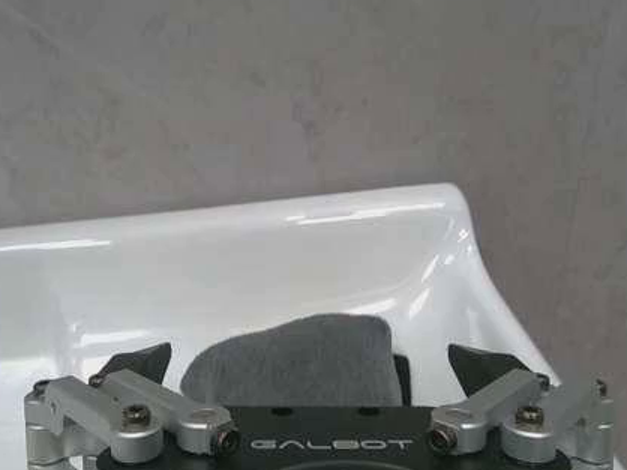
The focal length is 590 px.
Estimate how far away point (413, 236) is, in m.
0.312
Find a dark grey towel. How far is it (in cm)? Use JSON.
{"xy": [324, 359], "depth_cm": 23.8}
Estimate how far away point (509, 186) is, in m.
0.338
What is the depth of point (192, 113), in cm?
29.9
